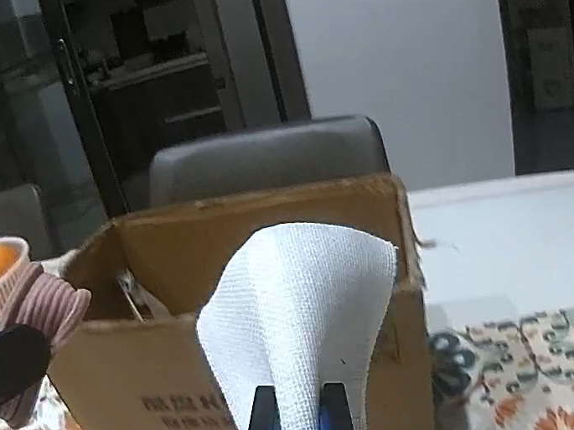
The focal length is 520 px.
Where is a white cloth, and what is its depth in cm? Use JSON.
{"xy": [291, 320], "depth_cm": 12.0}
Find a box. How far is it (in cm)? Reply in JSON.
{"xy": [137, 384], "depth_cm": 27.8}
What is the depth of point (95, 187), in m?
1.742
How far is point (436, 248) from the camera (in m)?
0.546
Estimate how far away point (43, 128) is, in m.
1.633
